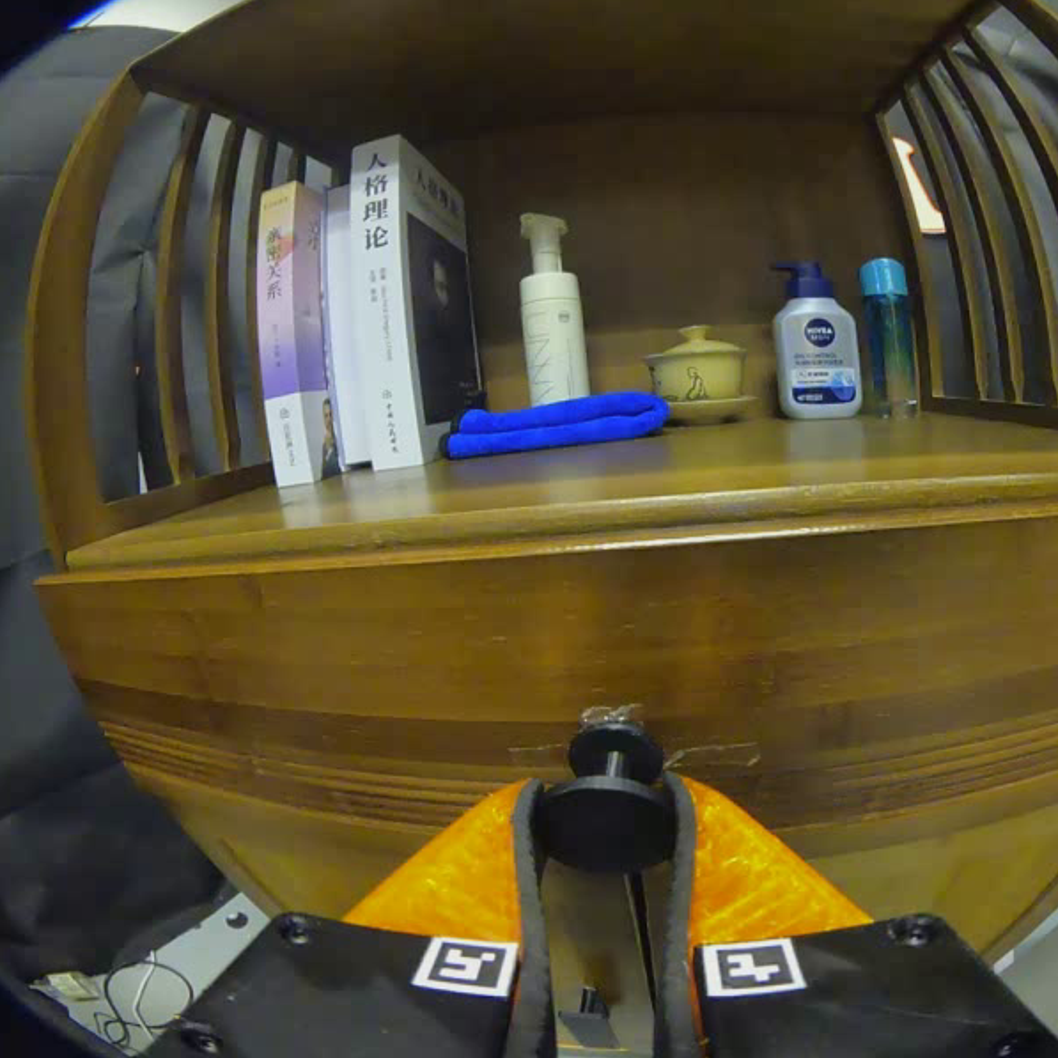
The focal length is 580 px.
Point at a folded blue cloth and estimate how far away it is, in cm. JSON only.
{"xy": [557, 424], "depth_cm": 33.5}
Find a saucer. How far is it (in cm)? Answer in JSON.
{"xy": [704, 410], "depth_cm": 38.6}
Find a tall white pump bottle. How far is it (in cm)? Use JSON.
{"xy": [552, 316], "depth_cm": 36.0}
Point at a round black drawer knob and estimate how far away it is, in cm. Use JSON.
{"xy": [606, 812], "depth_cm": 12.7}
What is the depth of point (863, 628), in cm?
14.6
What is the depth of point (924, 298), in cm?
40.5
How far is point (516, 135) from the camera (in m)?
0.395
